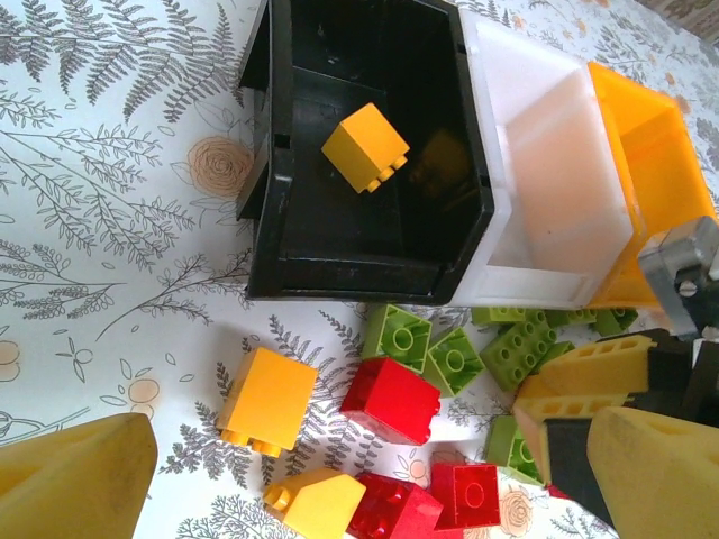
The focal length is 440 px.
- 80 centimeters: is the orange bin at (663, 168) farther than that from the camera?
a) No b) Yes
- a
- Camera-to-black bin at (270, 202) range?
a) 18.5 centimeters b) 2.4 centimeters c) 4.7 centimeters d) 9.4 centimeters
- a
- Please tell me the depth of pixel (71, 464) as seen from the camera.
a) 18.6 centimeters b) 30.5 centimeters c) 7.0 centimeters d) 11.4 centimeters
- c
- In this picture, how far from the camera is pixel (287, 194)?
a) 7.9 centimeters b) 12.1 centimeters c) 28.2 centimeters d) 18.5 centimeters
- d
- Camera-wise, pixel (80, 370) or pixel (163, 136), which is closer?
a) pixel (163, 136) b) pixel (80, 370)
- b
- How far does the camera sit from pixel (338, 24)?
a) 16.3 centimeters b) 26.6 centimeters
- b
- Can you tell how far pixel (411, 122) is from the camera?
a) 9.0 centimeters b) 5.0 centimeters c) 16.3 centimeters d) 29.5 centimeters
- d
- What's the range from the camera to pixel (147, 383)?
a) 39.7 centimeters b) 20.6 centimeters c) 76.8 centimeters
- b
